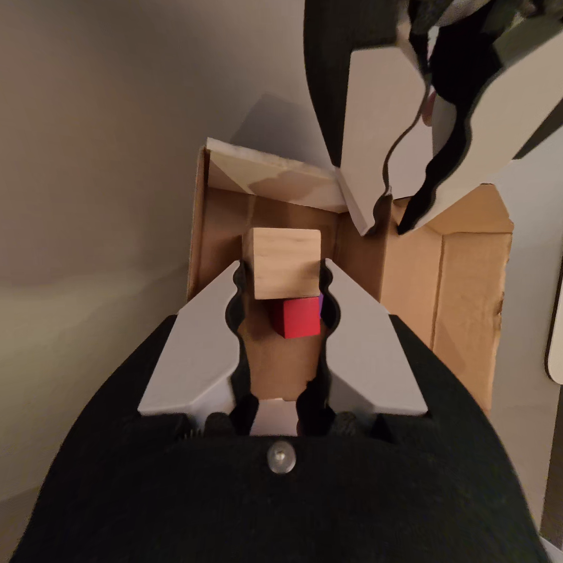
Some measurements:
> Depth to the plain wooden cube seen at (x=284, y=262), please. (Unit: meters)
roughly 0.135 m
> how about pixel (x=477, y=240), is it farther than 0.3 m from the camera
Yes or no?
no
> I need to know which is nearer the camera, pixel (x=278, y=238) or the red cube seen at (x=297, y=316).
pixel (x=278, y=238)
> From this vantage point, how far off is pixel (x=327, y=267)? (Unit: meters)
roughly 0.123 m
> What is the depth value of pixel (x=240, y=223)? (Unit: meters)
roughly 0.170 m
